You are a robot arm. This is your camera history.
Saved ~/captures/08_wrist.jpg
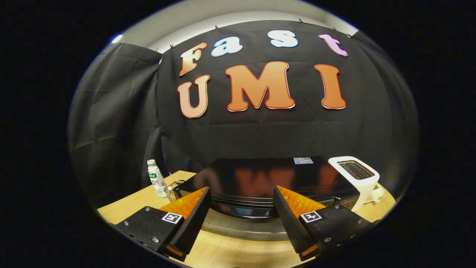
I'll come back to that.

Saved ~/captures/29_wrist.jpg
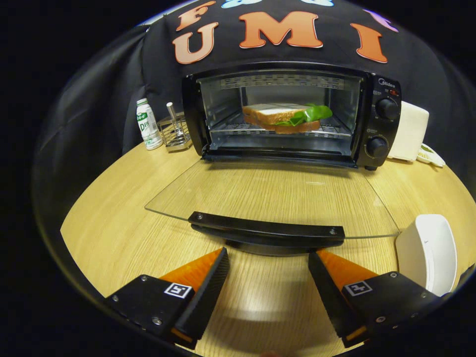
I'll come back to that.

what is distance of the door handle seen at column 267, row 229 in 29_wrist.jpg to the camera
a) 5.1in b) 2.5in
a
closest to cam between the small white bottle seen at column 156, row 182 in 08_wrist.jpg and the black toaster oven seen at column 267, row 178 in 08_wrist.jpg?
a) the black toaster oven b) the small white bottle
a
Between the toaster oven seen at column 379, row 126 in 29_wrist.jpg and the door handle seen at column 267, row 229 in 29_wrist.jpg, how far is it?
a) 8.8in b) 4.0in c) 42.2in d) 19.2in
a
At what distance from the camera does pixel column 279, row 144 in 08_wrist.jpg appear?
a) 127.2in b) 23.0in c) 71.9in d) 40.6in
b
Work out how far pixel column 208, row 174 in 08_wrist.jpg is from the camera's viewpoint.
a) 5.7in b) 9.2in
b
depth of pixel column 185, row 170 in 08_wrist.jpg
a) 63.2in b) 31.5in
b
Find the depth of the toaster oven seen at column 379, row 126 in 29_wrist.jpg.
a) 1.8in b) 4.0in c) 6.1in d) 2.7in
c
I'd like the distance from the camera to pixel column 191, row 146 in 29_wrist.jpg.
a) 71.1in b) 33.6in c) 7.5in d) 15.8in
d
